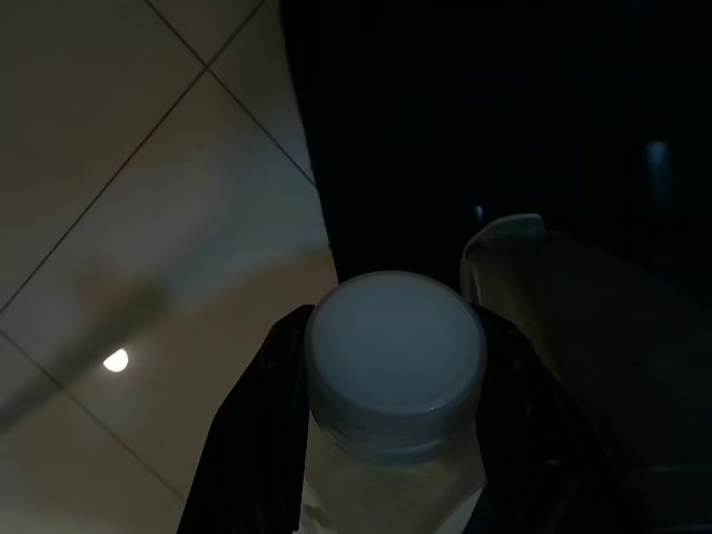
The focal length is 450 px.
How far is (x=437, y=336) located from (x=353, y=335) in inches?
0.66

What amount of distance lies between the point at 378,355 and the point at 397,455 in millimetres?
19

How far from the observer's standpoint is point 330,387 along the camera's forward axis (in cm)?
8.5

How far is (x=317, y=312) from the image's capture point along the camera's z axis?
97 mm

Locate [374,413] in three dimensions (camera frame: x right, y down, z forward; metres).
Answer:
(0.003, 0.026, 0.081)

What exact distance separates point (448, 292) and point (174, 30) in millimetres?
654

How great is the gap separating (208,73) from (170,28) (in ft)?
0.25

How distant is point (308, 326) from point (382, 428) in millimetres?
26

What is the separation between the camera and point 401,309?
0.310 feet

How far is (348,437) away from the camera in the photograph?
0.284ft

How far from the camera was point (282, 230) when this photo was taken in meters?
0.66

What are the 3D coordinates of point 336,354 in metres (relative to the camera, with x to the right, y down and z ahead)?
(-0.004, 0.017, 0.088)

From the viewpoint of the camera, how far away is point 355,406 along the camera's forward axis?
82 millimetres

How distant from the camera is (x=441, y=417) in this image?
82 millimetres

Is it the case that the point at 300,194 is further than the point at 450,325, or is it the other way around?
the point at 300,194

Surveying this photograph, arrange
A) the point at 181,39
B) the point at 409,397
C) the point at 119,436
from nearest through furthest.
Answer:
the point at 409,397, the point at 181,39, the point at 119,436

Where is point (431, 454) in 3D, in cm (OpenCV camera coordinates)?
(1.4, 3.6, 8.7)

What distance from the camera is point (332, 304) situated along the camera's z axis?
0.320 ft

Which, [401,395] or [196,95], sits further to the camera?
[196,95]

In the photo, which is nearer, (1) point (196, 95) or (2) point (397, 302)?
(2) point (397, 302)

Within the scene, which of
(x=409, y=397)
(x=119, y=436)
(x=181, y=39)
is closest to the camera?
(x=409, y=397)

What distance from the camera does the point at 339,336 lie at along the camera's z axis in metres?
0.09
